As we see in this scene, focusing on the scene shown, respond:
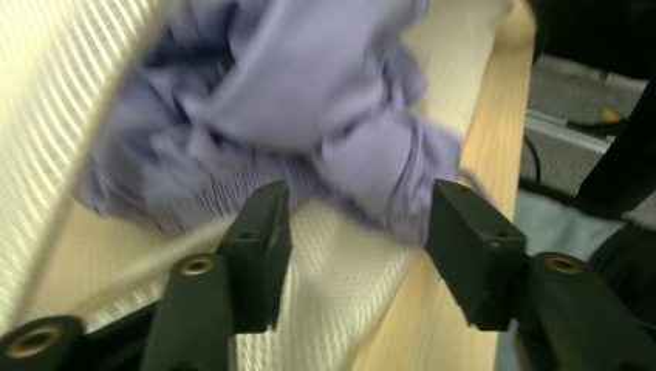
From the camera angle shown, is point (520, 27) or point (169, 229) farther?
point (520, 27)

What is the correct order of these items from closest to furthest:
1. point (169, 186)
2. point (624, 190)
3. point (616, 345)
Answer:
1. point (616, 345)
2. point (169, 186)
3. point (624, 190)

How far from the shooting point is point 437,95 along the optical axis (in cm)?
23.6

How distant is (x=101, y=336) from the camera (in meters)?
0.065

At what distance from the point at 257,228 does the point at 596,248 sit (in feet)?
1.009

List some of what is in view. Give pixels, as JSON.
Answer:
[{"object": "white mesh laundry bag", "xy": [341, 279]}, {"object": "crumpled lavender garment", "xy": [310, 85]}]

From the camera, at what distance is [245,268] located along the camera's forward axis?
0.241 ft

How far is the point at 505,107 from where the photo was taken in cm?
25.6

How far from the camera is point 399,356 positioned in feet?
0.508

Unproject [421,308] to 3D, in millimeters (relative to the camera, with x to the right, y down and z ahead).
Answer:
(47, 61, 167)

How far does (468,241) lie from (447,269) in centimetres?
1.4

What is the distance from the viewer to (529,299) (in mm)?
66

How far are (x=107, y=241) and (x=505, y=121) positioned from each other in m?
0.266

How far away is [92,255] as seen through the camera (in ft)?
0.527

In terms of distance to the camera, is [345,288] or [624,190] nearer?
[345,288]

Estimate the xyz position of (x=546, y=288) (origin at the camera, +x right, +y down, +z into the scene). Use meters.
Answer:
(0.040, 0.019, 0.060)

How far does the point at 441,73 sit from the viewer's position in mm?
245
